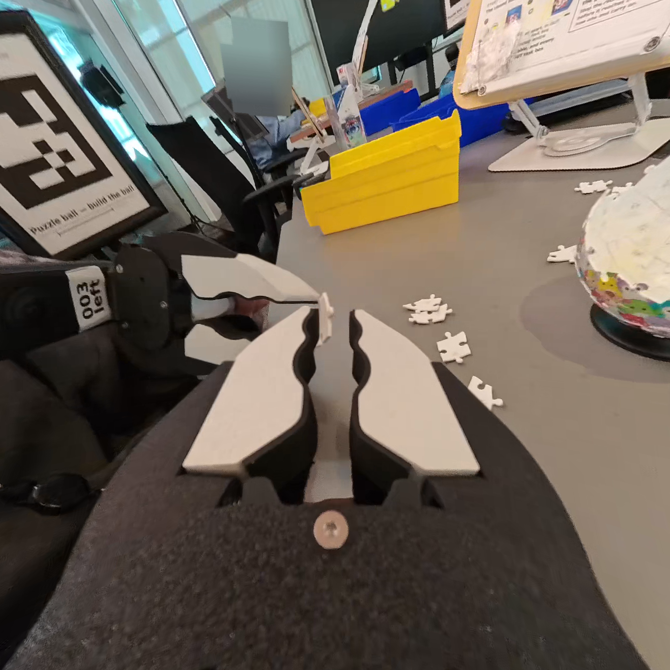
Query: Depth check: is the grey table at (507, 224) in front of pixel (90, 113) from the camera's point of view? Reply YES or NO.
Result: YES
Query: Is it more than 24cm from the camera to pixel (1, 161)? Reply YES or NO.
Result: YES
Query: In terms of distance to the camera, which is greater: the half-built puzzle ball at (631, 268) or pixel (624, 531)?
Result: the half-built puzzle ball at (631, 268)
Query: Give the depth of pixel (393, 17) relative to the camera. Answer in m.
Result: roughly 2.583m
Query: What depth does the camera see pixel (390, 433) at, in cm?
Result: roughly 7.0cm
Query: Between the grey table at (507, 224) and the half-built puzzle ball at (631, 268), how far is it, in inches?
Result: roughly 9.6in
